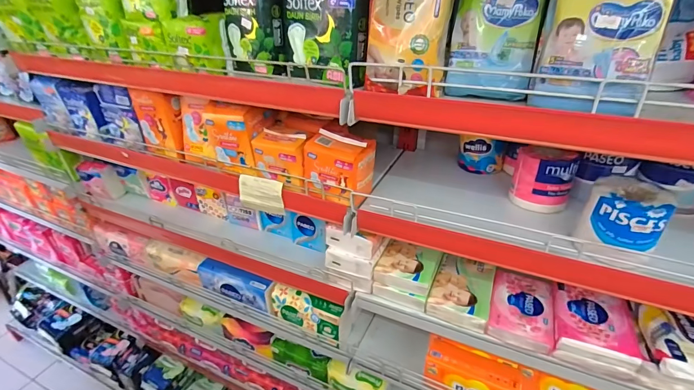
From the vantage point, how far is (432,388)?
75.5 cm

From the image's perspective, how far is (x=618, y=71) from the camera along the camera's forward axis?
1.286ft

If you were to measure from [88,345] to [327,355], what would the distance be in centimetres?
121.2

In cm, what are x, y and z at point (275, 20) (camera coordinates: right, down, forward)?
(-11.7, -28.3, 58.5)

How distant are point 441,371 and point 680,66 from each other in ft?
2.088

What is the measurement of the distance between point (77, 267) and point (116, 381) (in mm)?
477

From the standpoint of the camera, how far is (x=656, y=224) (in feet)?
1.475

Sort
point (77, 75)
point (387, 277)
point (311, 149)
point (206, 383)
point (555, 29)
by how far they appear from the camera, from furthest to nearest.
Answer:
point (206, 383) → point (77, 75) → point (387, 277) → point (311, 149) → point (555, 29)

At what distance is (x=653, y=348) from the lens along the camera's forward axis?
54.1cm

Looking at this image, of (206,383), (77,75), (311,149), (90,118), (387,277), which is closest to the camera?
(311,149)

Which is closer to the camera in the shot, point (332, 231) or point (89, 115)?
point (332, 231)

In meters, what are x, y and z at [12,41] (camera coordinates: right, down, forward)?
(-0.760, -0.348, 0.818)

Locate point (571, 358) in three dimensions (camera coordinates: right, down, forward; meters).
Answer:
(0.360, 0.262, 0.578)

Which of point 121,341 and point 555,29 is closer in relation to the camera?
point 555,29

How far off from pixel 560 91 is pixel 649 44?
89mm

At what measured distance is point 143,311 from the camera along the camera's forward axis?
4.223 ft

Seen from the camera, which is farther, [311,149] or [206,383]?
[206,383]

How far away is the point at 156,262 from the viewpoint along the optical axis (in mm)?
1046

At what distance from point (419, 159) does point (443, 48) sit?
41.2cm

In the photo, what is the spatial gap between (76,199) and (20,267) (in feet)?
3.307

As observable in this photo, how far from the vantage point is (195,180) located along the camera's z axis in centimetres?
93.7

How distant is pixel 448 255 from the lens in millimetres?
768

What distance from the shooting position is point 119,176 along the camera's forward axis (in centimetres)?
104.6
